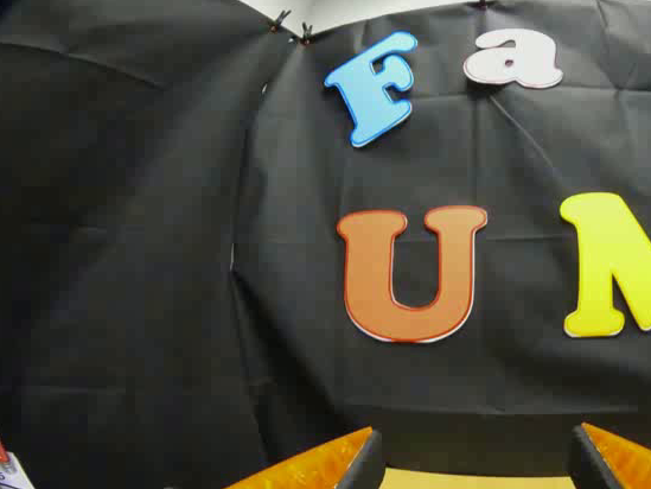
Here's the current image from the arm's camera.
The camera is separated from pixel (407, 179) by 77.5 cm.
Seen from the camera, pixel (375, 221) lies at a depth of 79.1 cm.
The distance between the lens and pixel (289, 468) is 11.1 cm.
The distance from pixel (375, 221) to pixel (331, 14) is 84.2 cm.
